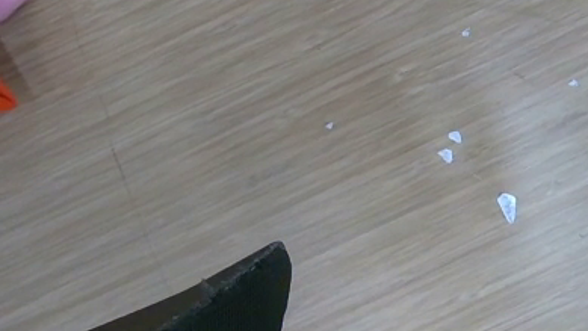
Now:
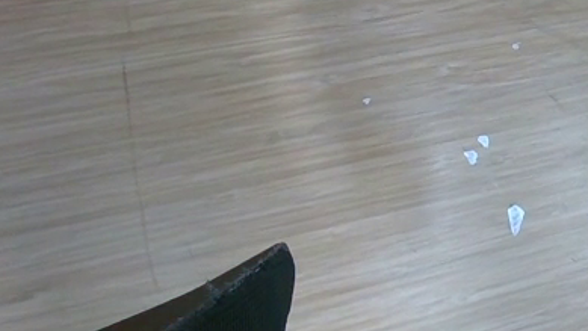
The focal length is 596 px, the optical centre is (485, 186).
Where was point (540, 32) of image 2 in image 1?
[488, 11]
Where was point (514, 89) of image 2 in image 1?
[475, 77]
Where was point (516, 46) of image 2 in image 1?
[466, 32]
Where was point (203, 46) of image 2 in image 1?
[171, 113]
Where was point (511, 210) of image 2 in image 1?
[501, 199]
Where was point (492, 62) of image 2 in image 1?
[444, 56]
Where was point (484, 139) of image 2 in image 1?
[455, 135]
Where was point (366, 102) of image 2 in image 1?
[329, 126]
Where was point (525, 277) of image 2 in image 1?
[532, 263]
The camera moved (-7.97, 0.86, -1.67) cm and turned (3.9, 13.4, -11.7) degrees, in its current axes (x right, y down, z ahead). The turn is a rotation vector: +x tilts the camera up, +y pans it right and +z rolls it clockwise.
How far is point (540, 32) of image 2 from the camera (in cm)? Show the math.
In image 1: (488, 11)
Lens distortion: small
Corrected for the turn = (488, 11) rotated by (-3.9, -13.4, 11.7) degrees = (380, 41)
Parallax in x = 380 - 540 = -160 px
Pixels from centre = 380 - 485 = -105 px
Depth = (focal length * move right - pixels from centre * move ahead) / parallax = (596 * (-7.97) - (-105) * (-1.67)) / (-160) = (-4750.12 - 175.35) / (-160) = -4925.47 / (-160) = 30.8 cm
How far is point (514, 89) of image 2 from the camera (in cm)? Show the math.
In image 1: (475, 77)
Lens distortion: small
Corrected for the turn = (475, 77) rotated by (-3.9, -13.4, 11.7) degrees = (353, 102)
Parallax in x = 353 - 514 = -161 px
Pixels from centre = 353 - 485 = -132 px
Depth = (focal length * move right - pixels from centre * move ahead) / parallax = (596 * (-7.97) - (-132) * (-1.67)) / (-161) = (-4750.12 - 220.44) / (-161) = -4970.56 / (-161) = 30.9 cm
